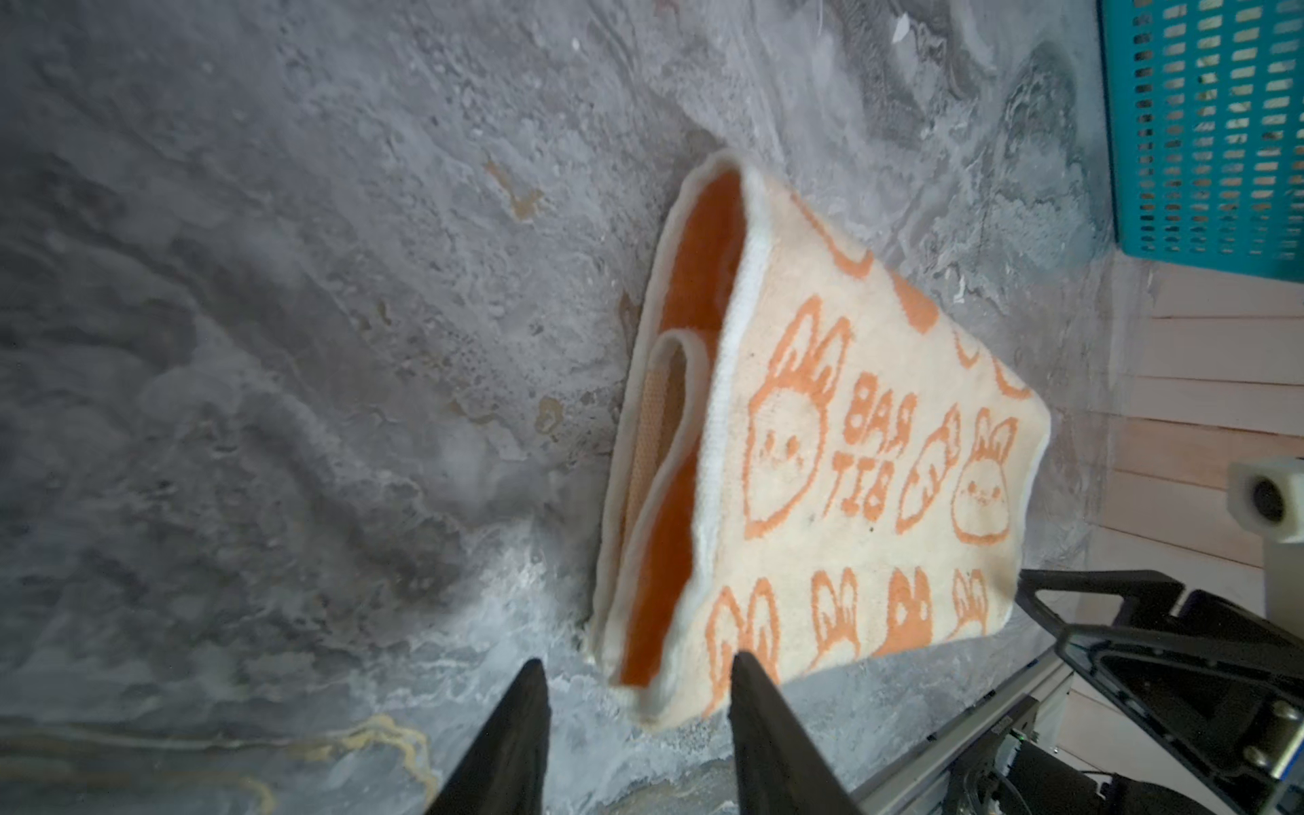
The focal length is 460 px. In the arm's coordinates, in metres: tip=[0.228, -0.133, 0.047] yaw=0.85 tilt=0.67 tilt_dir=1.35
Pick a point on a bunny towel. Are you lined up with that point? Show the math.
Bunny towel: at (846, 459)
Going straight down, the gripper lands at: (556, 601)
Error right in the image ≈ 0.100 m
Error up in the image ≈ 0.028 m
Image right, in the arm's axes = (cos(yaw), sin(yaw)) = (cos(0.85), sin(0.85)) = (0.660, 0.751)
Image up, in the arm's axes = (-sin(yaw), cos(yaw)) = (-0.751, 0.660)
Move = error right × image right + error up × image up = 0.100 × (0.660, 0.751) + 0.028 × (-0.751, 0.660) = (0.045, 0.094) m
Goal = tip + move = (0.228, -0.133) + (0.045, 0.094) = (0.273, -0.039) m
Length of the move = √(0.045² + 0.094²) = 0.104 m
Lined up (within 0.02 m)? 0.104 ≥ 0.02, so no
